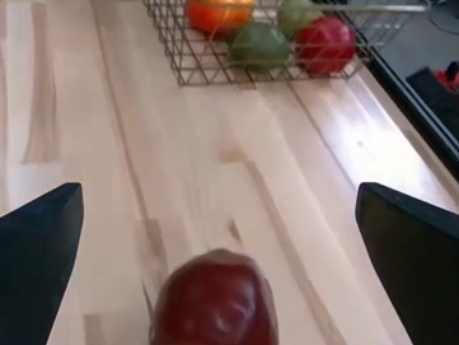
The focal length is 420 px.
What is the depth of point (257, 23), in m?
0.48
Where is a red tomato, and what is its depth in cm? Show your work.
Location: (324, 40)
Edge pixels: (295, 46), (355, 46)
Size in the image = 355 - 295 = 60 px
True size ≈ 7.0 cm
Distance = focal length × true size / size in the image = 420 × 7.0 / 60 = 49.0 cm
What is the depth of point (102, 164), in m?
0.35
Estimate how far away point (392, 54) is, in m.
2.31
